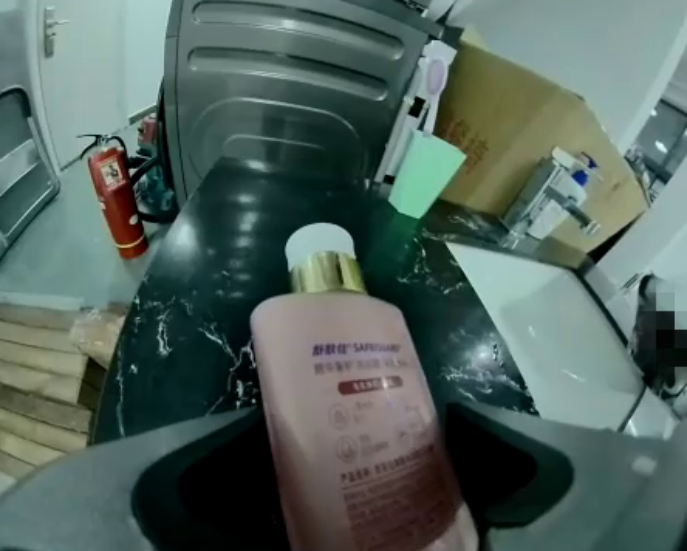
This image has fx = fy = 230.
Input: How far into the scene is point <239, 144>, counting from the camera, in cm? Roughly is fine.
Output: That's 48 cm.
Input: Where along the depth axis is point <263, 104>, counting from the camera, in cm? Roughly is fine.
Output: I'd say 43 cm.
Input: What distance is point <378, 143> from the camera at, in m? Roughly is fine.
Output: Roughly 0.53 m from the viewpoint.
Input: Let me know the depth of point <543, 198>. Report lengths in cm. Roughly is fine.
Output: Somewhere near 31 cm.
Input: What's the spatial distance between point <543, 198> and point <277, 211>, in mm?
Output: Somewhere around 419 mm.
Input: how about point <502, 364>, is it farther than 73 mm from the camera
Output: Yep.
